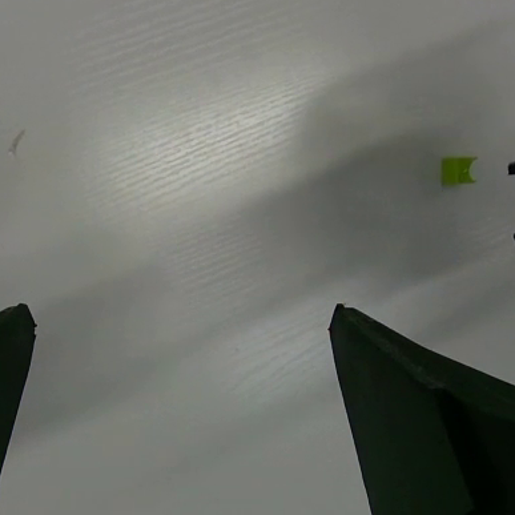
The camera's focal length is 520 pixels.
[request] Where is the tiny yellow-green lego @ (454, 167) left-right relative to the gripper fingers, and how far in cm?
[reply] Right: 16.2 centimeters.
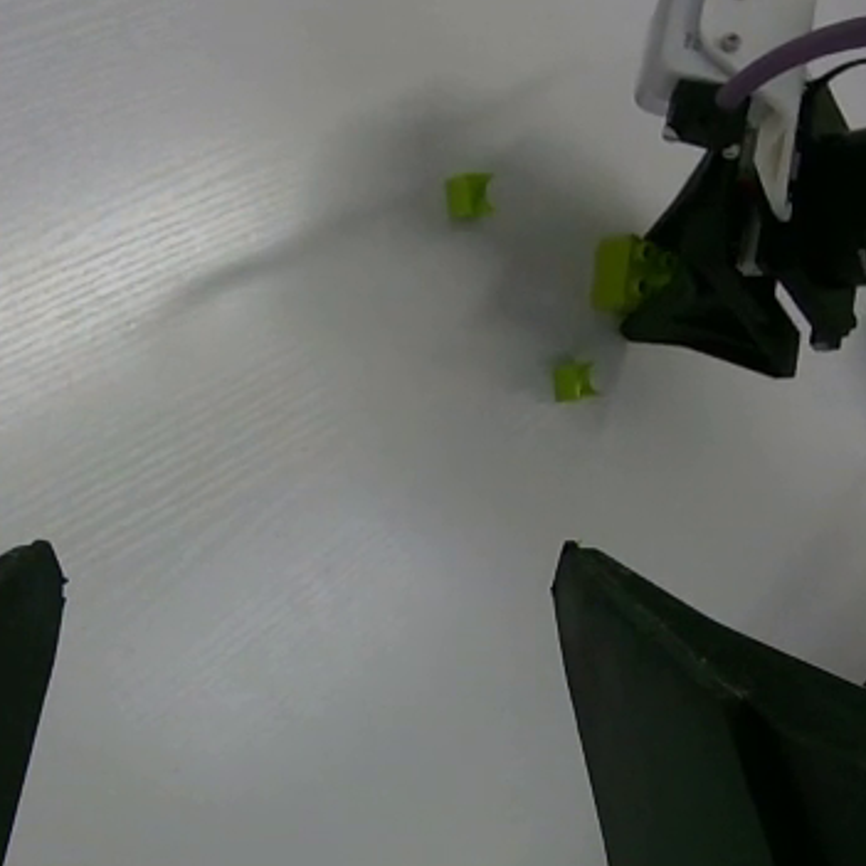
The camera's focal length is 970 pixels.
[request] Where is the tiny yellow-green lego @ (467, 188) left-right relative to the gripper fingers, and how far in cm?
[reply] Right: 5.7 centimeters.
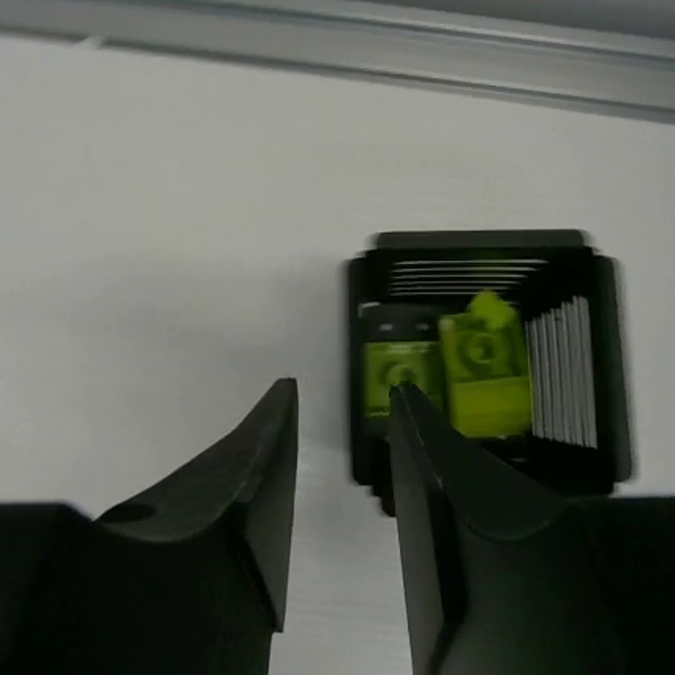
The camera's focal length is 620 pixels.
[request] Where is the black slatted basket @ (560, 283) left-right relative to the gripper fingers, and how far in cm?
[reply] Right: 7.6 centimeters.
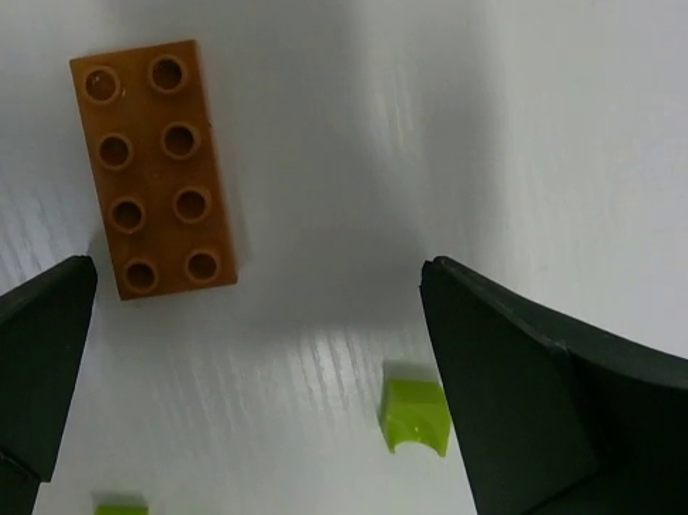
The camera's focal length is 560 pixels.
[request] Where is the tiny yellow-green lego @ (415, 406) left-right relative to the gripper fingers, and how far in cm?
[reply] Right: 4.4 centimeters.
